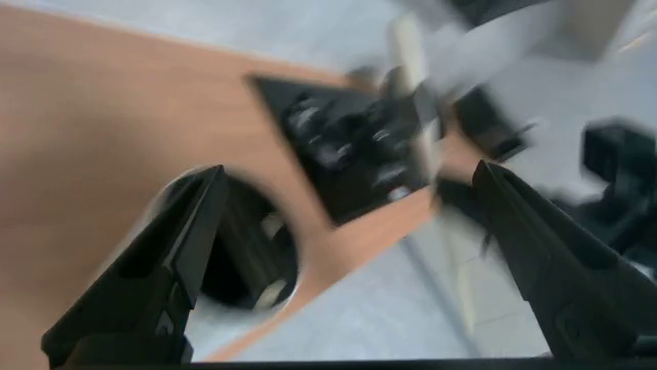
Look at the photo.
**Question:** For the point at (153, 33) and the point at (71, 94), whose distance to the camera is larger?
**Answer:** The point at (153, 33)

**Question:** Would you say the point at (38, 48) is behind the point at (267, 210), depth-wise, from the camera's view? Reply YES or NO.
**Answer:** YES

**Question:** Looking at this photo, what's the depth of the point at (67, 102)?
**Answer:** ~37.8 centimeters

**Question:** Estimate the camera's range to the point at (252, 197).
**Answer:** ~31.8 centimeters

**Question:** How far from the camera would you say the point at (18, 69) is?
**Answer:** ~35.8 centimeters

